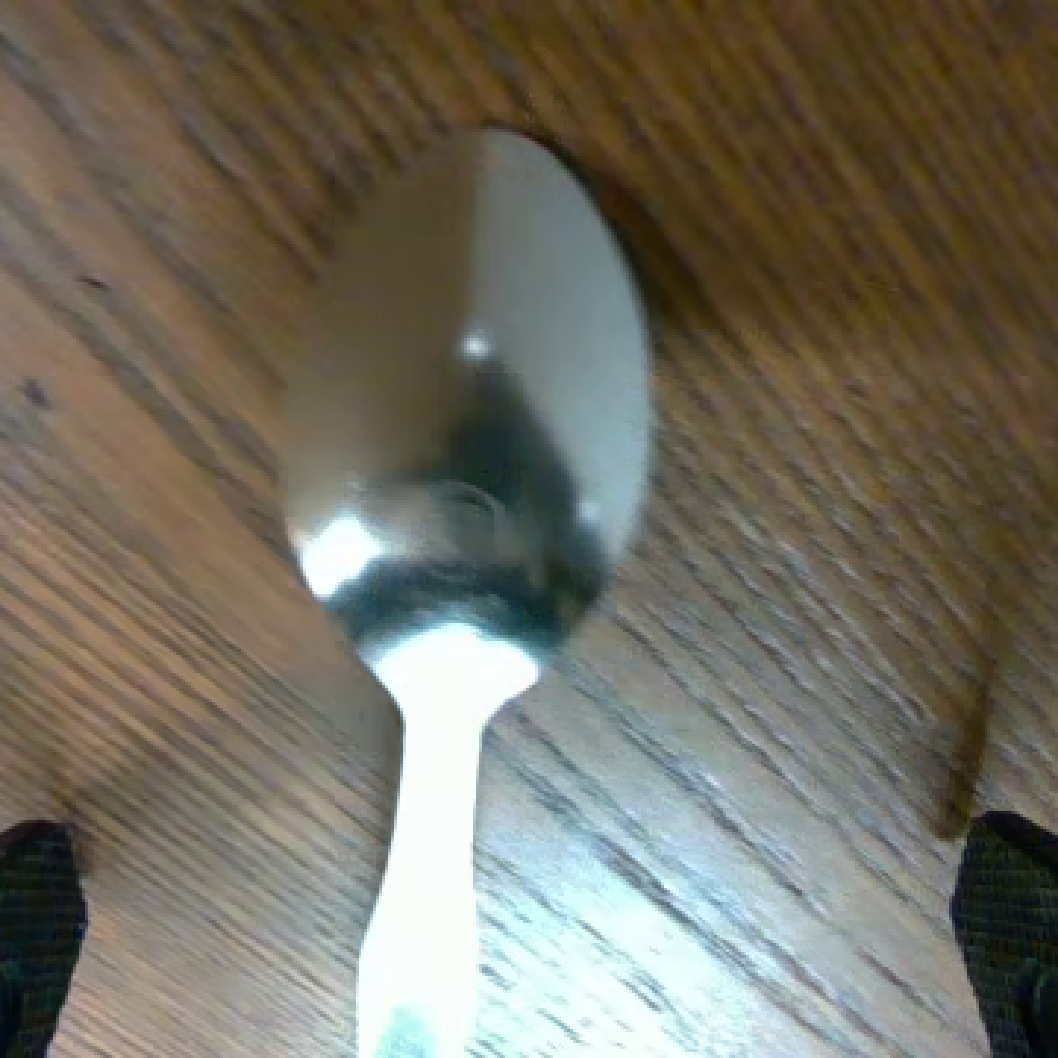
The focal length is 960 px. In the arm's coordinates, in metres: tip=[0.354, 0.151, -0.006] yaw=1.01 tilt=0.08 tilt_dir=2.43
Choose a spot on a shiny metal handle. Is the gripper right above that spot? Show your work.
Shiny metal handle: at (415, 994)
Going straight down, the gripper lands at: (516, 836)
Gap right in the image ≈ -0.010 m
Gap up in the image ≈ -0.019 m
Image right, in the arm's axes = (cos(yaw), sin(yaw)) = (cos(1.01), sin(1.01)) = (0.532, 0.847)
Image up, in the arm's axes = (-sin(yaw), cos(yaw)) = (-0.847, 0.532)
Move = gap right × image right + gap up × image up = -0.010 × (0.532, 0.847) + (-0.019) × (-0.847, 0.532) = (0.011, -0.019) m
Goal = tip + move = (0.354, 0.151) + (0.011, -0.019) = (0.365, 0.132) m
Length of the move = √(0.011² + (-0.019)²) = 0.022 m
Lined up (within 0.02 m)? 0.022 ≥ 0.02, so no
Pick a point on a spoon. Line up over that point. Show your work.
Spoon: at (468, 395)
Going straight down, the gripper lands at: (516, 836)
Gap right in the image ≈ -0.003 m
Gap up in the image ≈ 0.049 m
Image right, in the arm's axes = (cos(yaw), sin(yaw)) = (cos(1.01), sin(1.01)) = (0.532, 0.847)
Image up, in the arm's axes = (-sin(yaw), cos(yaw)) = (-0.847, 0.532)
Move = gap right × image right + gap up × image up = -0.003 × (0.532, 0.847) + 0.049 × (-0.847, 0.532) = (-0.043, 0.024) m
Goal = tip + move = (0.354, 0.151) + (-0.043, 0.024) = (0.311, 0.175) m
Length of the move = √((-0.043)² + 0.024²) = 0.049 m
Lined up already (within 0.02 m)? 0.049 ≥ 0.02, so no
